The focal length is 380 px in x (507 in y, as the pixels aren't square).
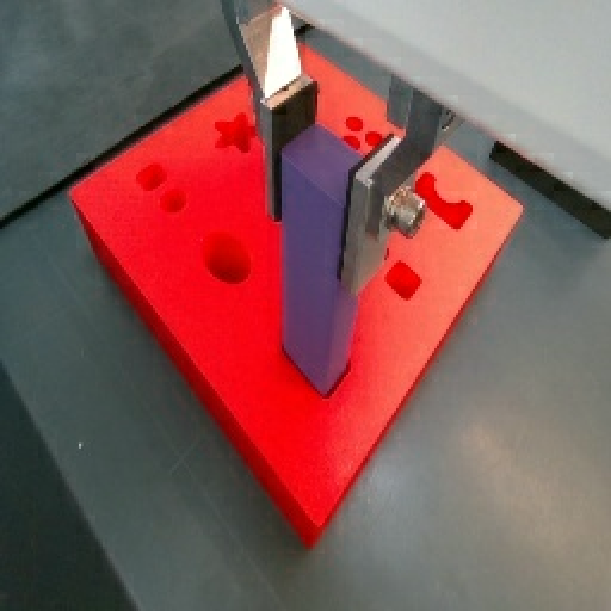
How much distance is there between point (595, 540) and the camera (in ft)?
0.716

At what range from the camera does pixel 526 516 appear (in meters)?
0.222

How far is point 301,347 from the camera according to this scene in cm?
18.7

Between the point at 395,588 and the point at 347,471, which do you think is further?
the point at 395,588

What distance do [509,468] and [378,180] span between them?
0.646 feet

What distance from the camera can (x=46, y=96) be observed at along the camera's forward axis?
1.029 feet

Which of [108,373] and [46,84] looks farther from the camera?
[46,84]

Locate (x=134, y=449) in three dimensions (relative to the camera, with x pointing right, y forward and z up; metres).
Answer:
(-0.100, 0.227, -0.065)

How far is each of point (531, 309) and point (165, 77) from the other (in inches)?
14.50

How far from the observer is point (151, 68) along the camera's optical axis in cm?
36.1

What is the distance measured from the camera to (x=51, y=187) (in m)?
0.321

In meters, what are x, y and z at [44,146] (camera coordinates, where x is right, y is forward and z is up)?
(-0.217, 0.315, 0.103)

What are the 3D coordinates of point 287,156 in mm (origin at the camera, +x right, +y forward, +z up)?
(-4, 132, 40)

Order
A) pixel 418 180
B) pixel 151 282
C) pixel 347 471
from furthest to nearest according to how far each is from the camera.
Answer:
pixel 418 180 → pixel 151 282 → pixel 347 471

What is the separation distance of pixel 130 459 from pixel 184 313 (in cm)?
7.6

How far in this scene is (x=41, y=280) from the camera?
0.915ft

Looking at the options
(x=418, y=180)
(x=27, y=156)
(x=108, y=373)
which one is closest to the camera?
(x=108, y=373)

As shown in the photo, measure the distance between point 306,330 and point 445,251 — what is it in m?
0.122

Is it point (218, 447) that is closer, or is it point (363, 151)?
point (218, 447)

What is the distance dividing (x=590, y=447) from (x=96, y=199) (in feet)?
1.149

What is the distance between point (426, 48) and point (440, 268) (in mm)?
185

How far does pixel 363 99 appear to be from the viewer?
0.315m

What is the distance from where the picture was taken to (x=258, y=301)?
0.221m
